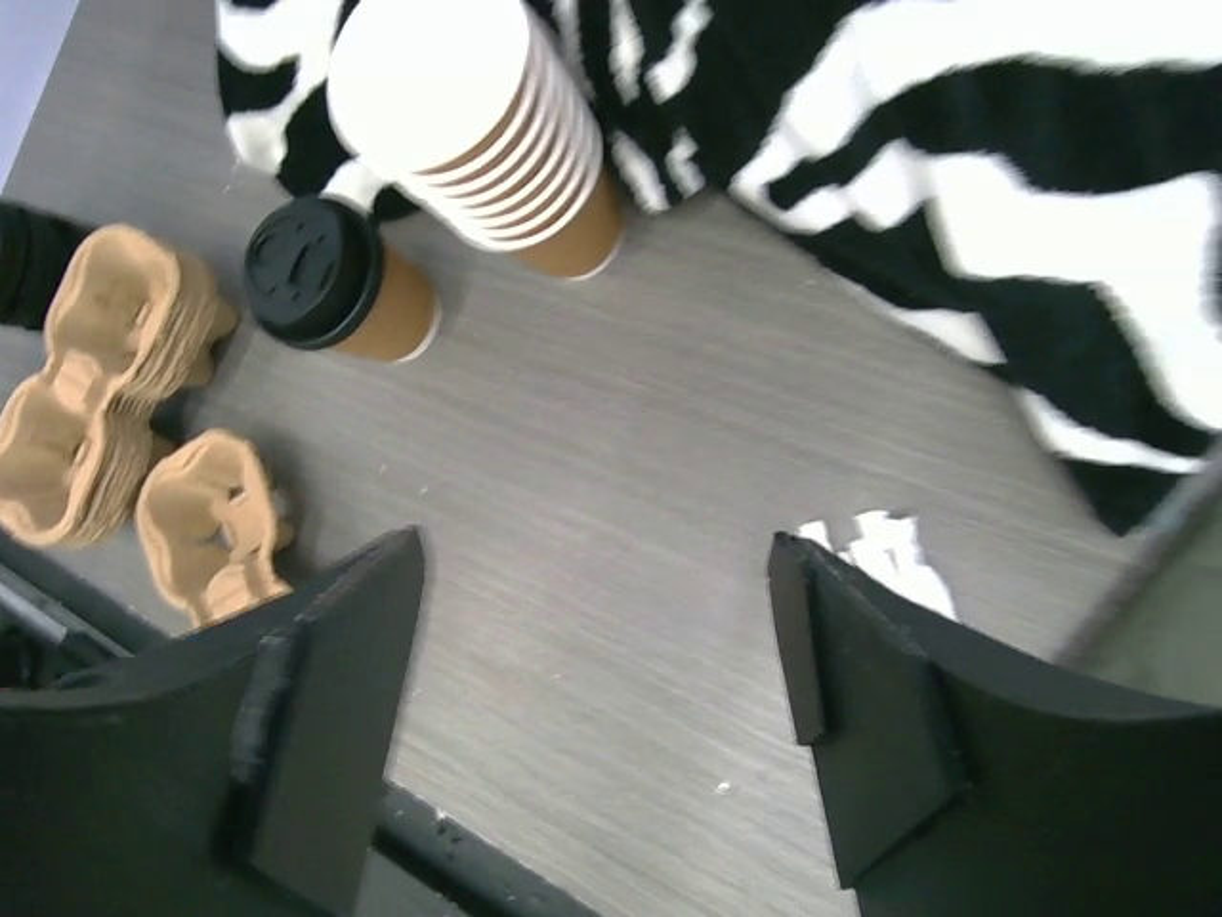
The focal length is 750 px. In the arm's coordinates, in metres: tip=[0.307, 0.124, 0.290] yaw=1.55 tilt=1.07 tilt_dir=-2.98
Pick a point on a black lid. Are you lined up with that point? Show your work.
Black lid: pixel (312, 272)
Spot straight below the gripper: (762, 571)
Gap right in the picture ≈ -0.223 m
Gap up in the picture ≈ 0.156 m
Picture right, in the arm's axes = (cos(yaw), sin(yaw)) = (cos(1.55), sin(1.55)) = (0.021, 1.000)
Picture up, in the arm's axes = (-sin(yaw), cos(yaw)) = (-1.000, 0.021)
Move = gap right * picture right + gap up * picture up = -0.223 * (0.021, 1.000) + 0.156 * (-1.000, 0.021) = (-0.161, -0.220) m
Goal = tip + move = (0.307, 0.124) + (-0.161, -0.220) = (0.146, -0.096) m
Distance to move = sqrt((-0.161)^2 + (-0.220)^2) = 0.273 m
Lined up (within 0.02 m)? 0.273 >= 0.02, so no
